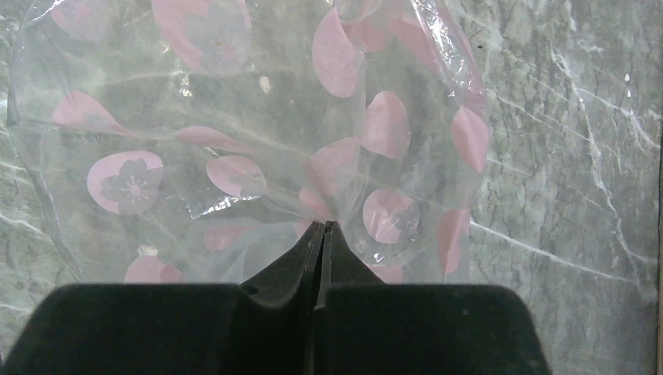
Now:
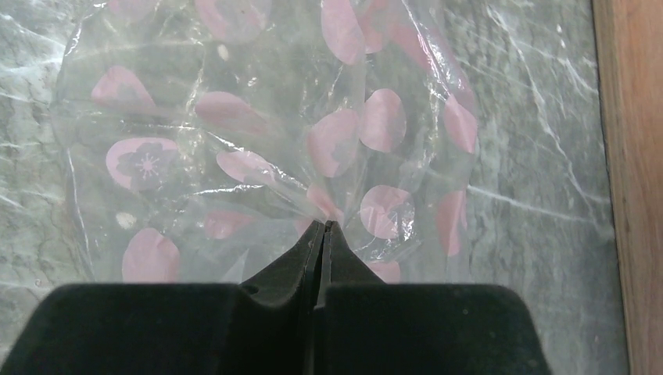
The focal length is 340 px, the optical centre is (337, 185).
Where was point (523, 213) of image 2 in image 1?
[562, 269]
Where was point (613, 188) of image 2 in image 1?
[662, 249]
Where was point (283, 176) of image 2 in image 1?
hidden
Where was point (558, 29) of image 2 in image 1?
[626, 77]
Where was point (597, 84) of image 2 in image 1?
[660, 138]
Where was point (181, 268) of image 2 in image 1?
hidden
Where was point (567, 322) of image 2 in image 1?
out of view
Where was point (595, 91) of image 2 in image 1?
[657, 146]
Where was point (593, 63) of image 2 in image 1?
[658, 116]
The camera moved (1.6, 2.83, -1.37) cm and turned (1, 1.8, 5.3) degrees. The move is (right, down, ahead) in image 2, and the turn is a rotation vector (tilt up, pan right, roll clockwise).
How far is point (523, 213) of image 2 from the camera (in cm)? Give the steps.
In image 1: (562, 269)
Lens distortion: small
With the camera's turn undone = (562, 269) rotated by (-1, -1.8, -5.3) degrees = (555, 253)
Parallax in y = 253 − 213 = 40 px
Pixels from centre = 253 − 185 = 68 px
Depth = (focal length × move down − pixels from centre × move ahead) / parallax = (340 × 2.83 − 68 × (-1.37)) / 40 = (962.2 − (-93.16)) / 40 = 1055.36 / 40 = 26.4 cm
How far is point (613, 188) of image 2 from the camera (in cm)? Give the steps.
In image 1: (662, 249)
Lens distortion: small
With the camera's turn undone = (662, 249) rotated by (-1, -1.8, -5.3) degrees = (648, 224)
Parallax in y = 224 − 188 = 36 px
Pixels from centre = 224 − 185 = 39 px
Depth = (focal length × move down − pixels from centre × move ahead) / parallax = (340 × 2.83 − 39 × (-1.37)) / 36 = (962.2 − (-53.43)) / 36 = 1015.63 / 36 = 28.2 cm
